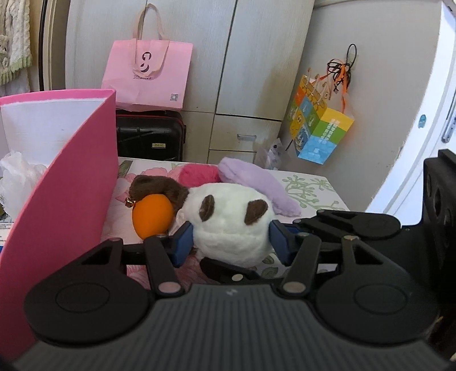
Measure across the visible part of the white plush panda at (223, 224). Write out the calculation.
Physical size ≈ 5.5 cm
Edge pixels: (190, 222), (268, 227)
Apparent size = √((268 - 190)² + (227 - 222)²) = 78 px
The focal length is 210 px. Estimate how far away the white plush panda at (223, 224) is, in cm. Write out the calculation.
Depth = focal length · physical size / apparent size = 210 · 5.5 / 78 = 14.8 cm
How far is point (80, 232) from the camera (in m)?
0.123
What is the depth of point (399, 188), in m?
0.456
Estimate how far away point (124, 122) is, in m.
0.668
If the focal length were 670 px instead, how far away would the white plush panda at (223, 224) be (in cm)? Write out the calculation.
Depth = focal length · physical size / apparent size = 670 · 5.5 / 78 = 47.2 cm
